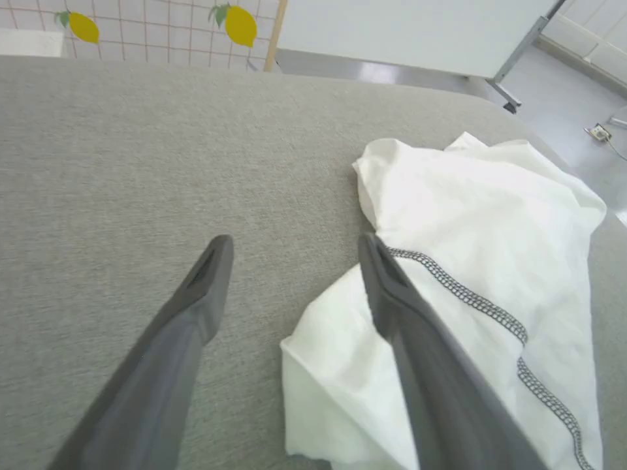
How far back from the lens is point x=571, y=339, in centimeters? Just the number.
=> 20.1
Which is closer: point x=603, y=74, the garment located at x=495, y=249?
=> garment located at x=495, y=249
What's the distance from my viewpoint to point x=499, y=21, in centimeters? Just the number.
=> 123.4
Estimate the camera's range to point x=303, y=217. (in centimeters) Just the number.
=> 22.1
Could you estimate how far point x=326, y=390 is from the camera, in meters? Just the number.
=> 0.137
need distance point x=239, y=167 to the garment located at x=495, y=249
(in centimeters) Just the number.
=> 17.3
